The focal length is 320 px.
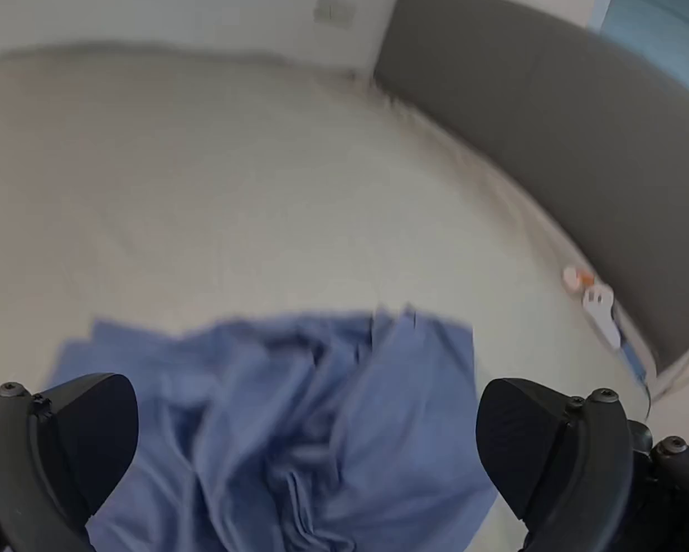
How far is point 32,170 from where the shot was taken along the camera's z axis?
0.931ft

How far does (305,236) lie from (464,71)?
859 millimetres

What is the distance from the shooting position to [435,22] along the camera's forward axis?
86.2 centimetres

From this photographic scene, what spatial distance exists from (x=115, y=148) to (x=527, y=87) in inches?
38.16

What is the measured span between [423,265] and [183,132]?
18.09 inches

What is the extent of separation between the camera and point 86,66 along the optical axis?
1.752ft

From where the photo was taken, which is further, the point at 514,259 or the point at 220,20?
the point at 220,20

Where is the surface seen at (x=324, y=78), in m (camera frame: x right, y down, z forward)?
(-0.059, -0.696, 0.980)

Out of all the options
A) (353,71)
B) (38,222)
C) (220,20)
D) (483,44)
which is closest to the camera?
(38,222)

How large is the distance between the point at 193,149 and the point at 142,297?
28.7 centimetres

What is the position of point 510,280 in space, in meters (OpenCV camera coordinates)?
(0.283, 0.016, 0.500)

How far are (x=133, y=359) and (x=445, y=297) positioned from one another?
36.8 cm

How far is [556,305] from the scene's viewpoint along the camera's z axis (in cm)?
50.3

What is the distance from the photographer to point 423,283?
1.383 ft

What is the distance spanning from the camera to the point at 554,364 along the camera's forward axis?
0.406 meters

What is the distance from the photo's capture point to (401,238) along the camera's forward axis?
470 millimetres

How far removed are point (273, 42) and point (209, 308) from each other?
1.164m

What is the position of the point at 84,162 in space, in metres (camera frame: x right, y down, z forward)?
(-0.376, -0.150, 0.334)

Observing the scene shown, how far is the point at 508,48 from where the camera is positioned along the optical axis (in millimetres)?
680

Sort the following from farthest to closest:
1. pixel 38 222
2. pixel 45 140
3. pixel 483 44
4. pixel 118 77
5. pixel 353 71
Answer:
pixel 353 71, pixel 483 44, pixel 118 77, pixel 45 140, pixel 38 222

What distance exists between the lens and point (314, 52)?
3.542 ft

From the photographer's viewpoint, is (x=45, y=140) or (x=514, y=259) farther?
(x=514, y=259)

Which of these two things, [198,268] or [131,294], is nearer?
[131,294]
